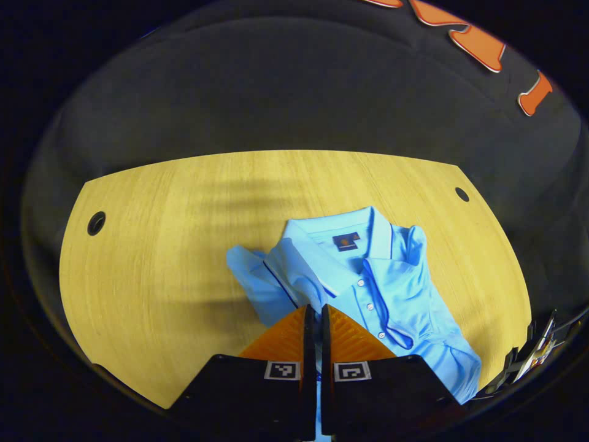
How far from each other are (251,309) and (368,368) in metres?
0.170

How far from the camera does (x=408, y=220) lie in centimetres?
31.1

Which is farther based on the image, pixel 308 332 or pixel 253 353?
pixel 308 332

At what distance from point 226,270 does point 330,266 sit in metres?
0.128

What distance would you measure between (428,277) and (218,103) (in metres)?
0.433

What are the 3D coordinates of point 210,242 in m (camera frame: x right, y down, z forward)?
(-0.113, 0.031, 0.246)

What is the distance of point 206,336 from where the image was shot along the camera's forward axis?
0.170 meters

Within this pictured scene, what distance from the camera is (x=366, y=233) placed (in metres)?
0.274

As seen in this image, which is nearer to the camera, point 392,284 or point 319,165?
point 392,284

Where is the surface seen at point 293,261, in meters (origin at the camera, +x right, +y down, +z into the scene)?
(-0.001, 0.039, 0.162)

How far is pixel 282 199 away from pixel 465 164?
628 mm

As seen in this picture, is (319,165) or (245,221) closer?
(245,221)

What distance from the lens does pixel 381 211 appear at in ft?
1.039

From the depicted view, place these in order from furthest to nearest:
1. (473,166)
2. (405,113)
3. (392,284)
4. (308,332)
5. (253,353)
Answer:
(473,166)
(405,113)
(392,284)
(308,332)
(253,353)

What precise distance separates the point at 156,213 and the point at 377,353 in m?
0.337

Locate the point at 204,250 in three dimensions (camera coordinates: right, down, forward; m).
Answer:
(-0.119, 0.043, 0.237)

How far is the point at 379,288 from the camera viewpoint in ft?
0.686

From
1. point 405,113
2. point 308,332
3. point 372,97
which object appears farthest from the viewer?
point 405,113

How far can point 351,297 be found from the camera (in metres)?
0.214

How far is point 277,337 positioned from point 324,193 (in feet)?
0.891

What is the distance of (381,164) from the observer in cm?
40.8

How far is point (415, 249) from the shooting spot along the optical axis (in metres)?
0.245

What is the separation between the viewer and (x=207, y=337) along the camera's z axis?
0.556 ft
